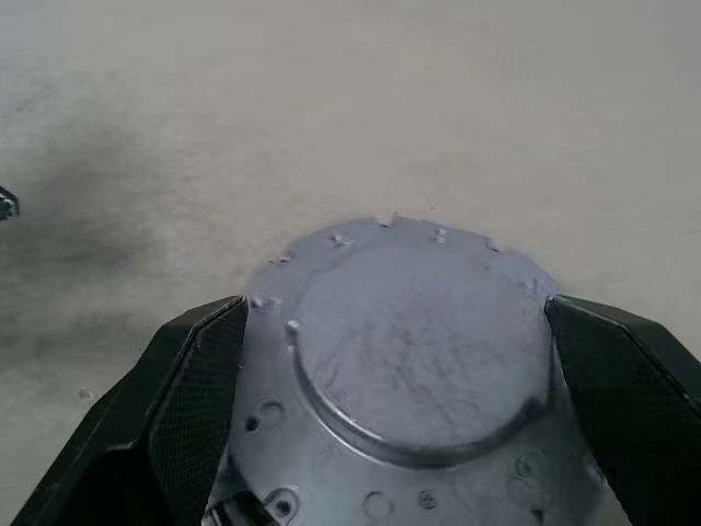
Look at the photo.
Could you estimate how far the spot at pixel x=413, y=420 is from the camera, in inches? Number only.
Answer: 3.1
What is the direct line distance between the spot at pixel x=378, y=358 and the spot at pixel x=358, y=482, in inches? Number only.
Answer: 0.9
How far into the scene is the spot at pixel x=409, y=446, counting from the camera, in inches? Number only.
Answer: 3.0
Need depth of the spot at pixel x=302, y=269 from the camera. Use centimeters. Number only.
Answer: 10.8
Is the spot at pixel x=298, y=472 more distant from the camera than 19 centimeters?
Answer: No.
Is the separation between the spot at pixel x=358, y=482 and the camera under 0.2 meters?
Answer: Yes.
